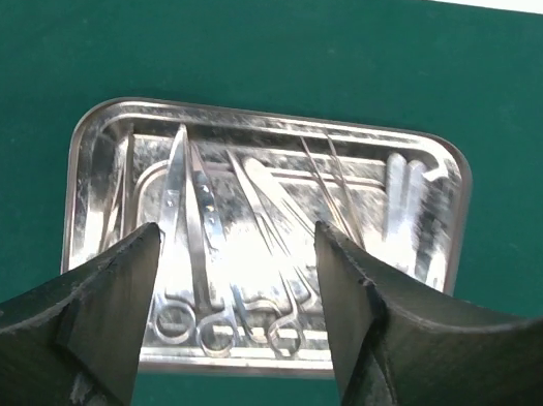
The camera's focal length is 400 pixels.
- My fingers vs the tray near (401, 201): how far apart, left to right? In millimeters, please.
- 101 mm to the right or so.
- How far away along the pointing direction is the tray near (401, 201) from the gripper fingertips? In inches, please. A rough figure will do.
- Close to 3 in.
